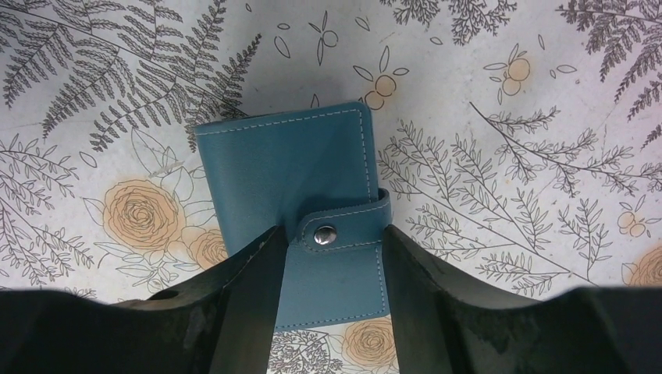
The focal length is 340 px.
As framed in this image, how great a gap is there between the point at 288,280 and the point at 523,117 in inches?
5.29

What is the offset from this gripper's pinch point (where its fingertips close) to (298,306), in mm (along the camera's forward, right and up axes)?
(11, -16, -37)

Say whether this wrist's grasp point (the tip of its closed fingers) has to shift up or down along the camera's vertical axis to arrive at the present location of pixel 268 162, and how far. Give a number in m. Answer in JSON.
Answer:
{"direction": "up", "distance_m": 0.030}

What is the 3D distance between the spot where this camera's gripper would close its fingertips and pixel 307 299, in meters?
0.037

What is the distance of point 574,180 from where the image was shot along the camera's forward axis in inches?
6.72

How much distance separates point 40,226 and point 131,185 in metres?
0.054

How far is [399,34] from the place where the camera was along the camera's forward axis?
0.474ft

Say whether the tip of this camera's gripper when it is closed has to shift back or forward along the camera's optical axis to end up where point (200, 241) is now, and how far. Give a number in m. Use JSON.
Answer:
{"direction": "forward", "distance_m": 0.025}

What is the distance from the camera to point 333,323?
16.6 centimetres

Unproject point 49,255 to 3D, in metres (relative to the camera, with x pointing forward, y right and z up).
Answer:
(0.174, -0.149, -0.034)

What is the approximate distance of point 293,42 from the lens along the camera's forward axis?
0.144m

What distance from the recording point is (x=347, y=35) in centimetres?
14.4

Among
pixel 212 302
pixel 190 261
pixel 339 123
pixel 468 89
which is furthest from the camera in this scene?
pixel 190 261

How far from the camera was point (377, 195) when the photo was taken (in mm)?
146

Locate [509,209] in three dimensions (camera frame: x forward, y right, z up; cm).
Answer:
(17.5, 9.1, -1.0)

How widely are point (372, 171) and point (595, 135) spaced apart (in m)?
0.115

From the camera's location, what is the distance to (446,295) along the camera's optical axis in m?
0.072

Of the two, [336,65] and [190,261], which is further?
[190,261]

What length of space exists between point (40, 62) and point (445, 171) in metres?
0.188

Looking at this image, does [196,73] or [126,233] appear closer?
[196,73]

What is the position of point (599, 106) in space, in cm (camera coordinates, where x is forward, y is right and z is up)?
(15.8, 12.6, 4.0)

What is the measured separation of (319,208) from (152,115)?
87 mm

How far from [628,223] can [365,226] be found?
0.150m

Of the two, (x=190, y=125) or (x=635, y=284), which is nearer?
(x=190, y=125)

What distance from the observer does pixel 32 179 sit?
160 mm

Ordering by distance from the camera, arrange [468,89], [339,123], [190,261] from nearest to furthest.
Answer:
[339,123], [468,89], [190,261]

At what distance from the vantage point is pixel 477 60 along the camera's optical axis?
0.489 ft
